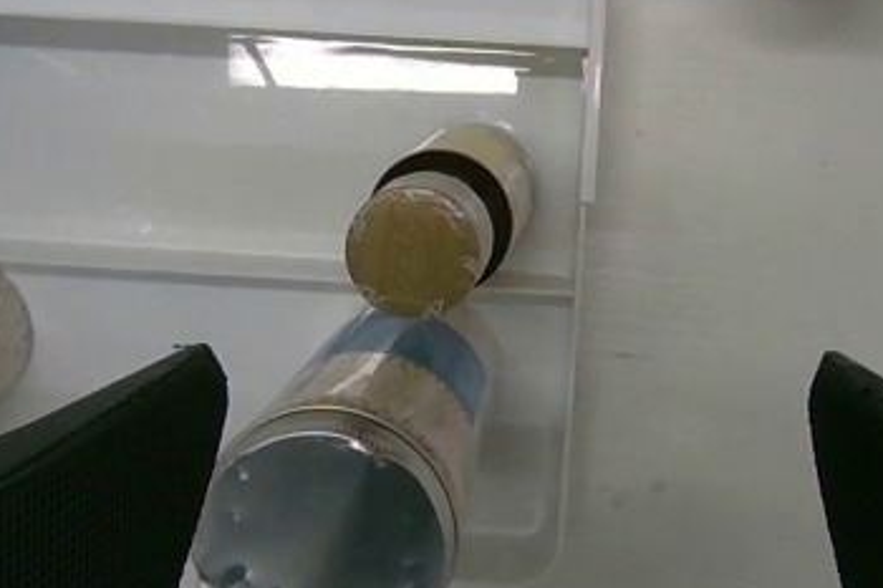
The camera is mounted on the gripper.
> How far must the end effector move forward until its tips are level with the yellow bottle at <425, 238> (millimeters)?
50 mm
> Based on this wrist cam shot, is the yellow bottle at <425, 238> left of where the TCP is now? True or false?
True
